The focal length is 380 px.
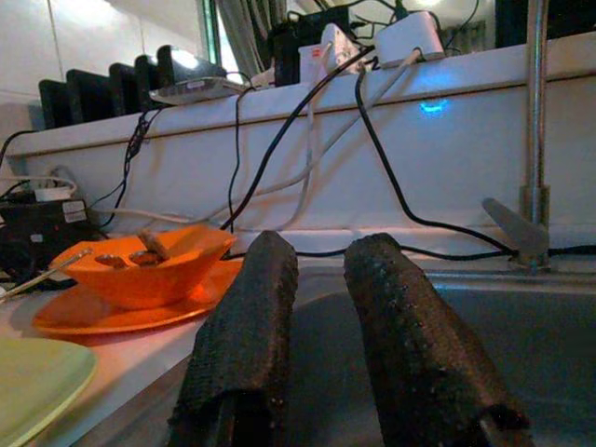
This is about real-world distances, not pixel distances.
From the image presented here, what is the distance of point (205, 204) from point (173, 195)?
64 mm

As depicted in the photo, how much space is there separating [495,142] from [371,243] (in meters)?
0.397

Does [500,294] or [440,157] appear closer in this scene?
[500,294]

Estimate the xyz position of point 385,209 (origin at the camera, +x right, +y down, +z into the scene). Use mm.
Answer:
(113, -13, 481)

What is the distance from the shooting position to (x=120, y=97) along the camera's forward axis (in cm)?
67.8

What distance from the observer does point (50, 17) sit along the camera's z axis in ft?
2.681

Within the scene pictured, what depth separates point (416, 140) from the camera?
45.2cm

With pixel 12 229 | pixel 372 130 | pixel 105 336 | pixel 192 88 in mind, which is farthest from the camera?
pixel 12 229

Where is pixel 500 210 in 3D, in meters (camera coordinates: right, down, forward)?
(0.197, -0.008, 0.360)

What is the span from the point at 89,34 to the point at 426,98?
0.848 m

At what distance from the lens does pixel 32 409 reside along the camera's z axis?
0.659ft

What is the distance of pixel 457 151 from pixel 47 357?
17.33 inches

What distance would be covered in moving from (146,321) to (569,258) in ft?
1.451

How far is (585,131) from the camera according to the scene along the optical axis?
39.2 cm

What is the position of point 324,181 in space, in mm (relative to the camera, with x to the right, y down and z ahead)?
(37, -51, 503)

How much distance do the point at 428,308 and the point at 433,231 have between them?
0.414 metres

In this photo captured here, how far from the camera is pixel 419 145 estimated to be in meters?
0.451

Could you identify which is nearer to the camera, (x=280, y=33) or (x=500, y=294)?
(x=500, y=294)

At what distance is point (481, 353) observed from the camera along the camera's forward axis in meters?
0.060

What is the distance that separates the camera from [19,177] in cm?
72.5

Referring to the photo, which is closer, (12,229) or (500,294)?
(500,294)

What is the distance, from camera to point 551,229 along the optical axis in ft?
1.377

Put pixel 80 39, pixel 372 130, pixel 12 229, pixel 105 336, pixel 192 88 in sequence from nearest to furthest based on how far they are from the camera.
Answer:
1. pixel 105 336
2. pixel 372 130
3. pixel 192 88
4. pixel 12 229
5. pixel 80 39
